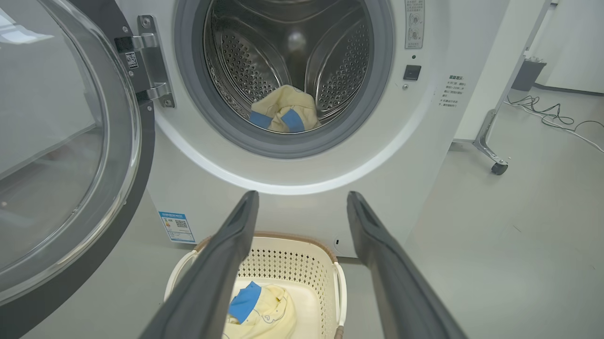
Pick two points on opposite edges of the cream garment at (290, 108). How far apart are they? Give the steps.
Actual size ≈ 13.8 cm
Opposite edges: (251, 108), (315, 108)
Size in the image = 315 - 251 = 64 px
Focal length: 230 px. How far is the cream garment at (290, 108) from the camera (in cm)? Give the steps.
Distance = focal length · actual size / size in the image = 230 · 13.8 / 64 = 49.6 cm
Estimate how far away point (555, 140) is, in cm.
126.8
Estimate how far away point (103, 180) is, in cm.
27.5
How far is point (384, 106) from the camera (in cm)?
38.6
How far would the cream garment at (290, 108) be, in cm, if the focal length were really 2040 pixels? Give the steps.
Distance = focal length · actual size / size in the image = 2040 · 13.8 / 64 = 439.9 cm
